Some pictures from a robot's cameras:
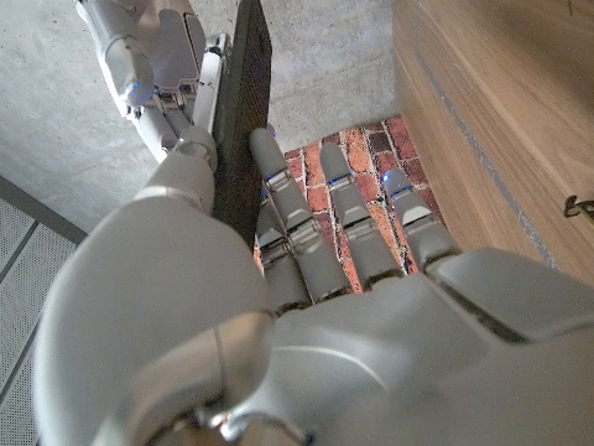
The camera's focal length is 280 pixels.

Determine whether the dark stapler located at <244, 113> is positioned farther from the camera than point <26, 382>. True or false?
false
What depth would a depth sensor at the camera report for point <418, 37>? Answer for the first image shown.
0.571 m
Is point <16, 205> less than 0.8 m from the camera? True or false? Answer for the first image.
false
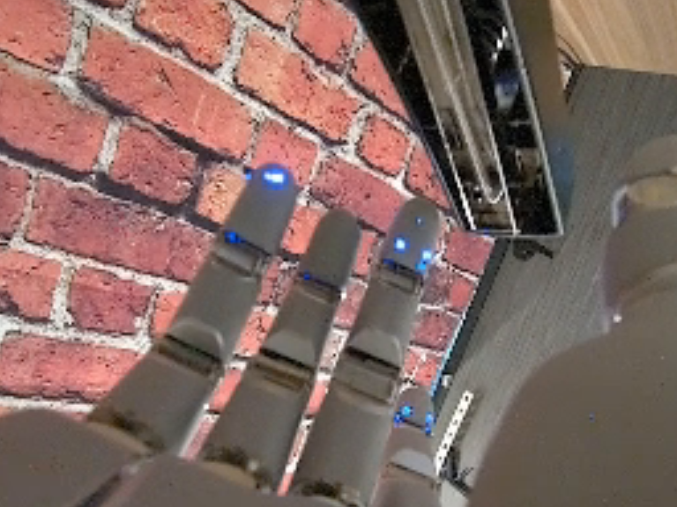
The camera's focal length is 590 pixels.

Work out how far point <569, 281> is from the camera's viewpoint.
1.785 m
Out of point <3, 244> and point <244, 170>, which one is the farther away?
point <244, 170>
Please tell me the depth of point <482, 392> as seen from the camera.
1.984 m
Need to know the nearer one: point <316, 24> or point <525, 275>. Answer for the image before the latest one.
point <525, 275>
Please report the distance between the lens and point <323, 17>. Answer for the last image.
0.704 m
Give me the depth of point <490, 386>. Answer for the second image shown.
1.958 m
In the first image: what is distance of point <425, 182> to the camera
0.716 m
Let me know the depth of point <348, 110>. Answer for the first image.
0.917 m
